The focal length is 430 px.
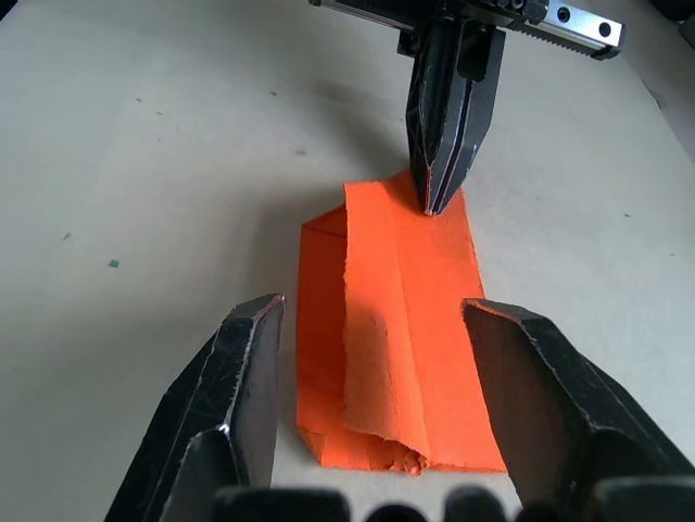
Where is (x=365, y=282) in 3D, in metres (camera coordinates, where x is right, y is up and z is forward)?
(0.006, -0.008, 0.139)

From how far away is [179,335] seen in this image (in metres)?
0.11

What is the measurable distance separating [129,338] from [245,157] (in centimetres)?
7.8

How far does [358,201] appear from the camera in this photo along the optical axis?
0.496 feet

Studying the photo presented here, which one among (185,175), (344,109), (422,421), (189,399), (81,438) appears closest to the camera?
(189,399)

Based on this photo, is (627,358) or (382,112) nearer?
(627,358)

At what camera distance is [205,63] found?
17.9 centimetres

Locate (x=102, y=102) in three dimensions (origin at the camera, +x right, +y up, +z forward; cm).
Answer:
(-8.6, 5.4, 14.8)

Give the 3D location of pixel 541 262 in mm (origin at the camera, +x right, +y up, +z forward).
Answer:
(84, -2, 183)

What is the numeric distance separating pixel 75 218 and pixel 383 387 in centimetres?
10.1

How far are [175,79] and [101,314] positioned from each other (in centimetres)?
10.3

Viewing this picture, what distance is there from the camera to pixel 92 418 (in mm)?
96

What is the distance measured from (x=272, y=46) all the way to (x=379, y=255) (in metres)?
0.12

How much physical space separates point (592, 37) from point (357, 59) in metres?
0.11

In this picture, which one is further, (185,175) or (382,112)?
(382,112)

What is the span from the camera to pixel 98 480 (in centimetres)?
8.9

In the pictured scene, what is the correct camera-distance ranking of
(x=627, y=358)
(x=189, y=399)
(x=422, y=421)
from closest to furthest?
(x=189, y=399)
(x=422, y=421)
(x=627, y=358)

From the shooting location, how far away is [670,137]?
12.19 inches

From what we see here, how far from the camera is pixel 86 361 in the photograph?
102 millimetres

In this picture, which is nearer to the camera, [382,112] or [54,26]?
[54,26]

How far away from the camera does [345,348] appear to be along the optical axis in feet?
0.40

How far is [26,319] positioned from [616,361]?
0.643 ft

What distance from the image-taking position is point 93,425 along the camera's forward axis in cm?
9.5
